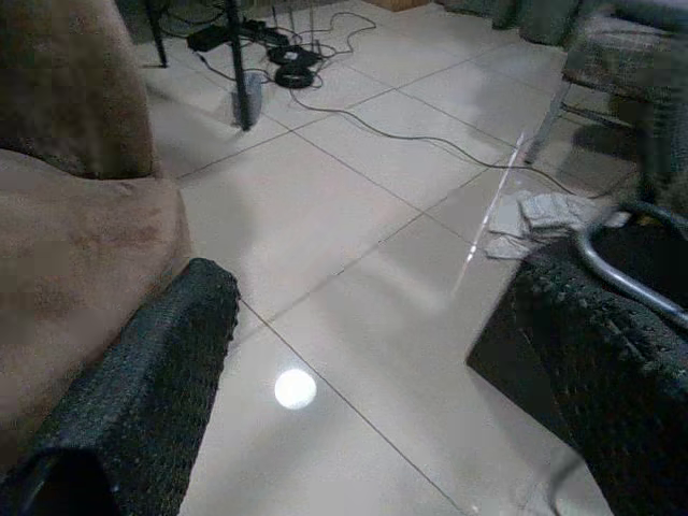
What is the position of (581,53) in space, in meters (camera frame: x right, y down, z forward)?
(0.622, -0.523, 1.143)

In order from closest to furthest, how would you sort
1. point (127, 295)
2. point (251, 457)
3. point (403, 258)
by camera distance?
1. point (127, 295)
2. point (251, 457)
3. point (403, 258)

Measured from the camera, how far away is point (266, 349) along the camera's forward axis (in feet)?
2.840

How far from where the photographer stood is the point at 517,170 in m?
1.368

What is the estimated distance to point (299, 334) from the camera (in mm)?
894

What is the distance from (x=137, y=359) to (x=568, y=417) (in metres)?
0.077

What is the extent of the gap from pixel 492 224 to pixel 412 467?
2.223ft

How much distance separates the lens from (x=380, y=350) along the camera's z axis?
881 mm

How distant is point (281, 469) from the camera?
0.716 meters

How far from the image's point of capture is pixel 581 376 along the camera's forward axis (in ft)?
0.258

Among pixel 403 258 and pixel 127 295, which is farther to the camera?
pixel 403 258

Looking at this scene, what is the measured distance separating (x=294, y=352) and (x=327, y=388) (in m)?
0.100

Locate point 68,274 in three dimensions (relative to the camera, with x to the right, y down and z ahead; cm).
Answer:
(-30.5, 2.4, 48.7)

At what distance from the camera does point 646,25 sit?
1.165 meters

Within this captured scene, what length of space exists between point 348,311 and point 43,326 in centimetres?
59.0

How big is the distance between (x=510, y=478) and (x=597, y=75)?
101.5 cm

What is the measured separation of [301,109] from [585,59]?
2.872 ft

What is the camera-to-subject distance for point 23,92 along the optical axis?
0.565 m

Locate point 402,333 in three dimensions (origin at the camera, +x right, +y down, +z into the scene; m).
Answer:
(0.124, 0.167, 0.913)

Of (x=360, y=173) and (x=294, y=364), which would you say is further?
(x=360, y=173)

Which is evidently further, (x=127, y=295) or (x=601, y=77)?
(x=601, y=77)

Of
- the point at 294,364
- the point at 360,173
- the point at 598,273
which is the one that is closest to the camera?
the point at 598,273

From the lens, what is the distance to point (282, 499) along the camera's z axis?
0.685 metres
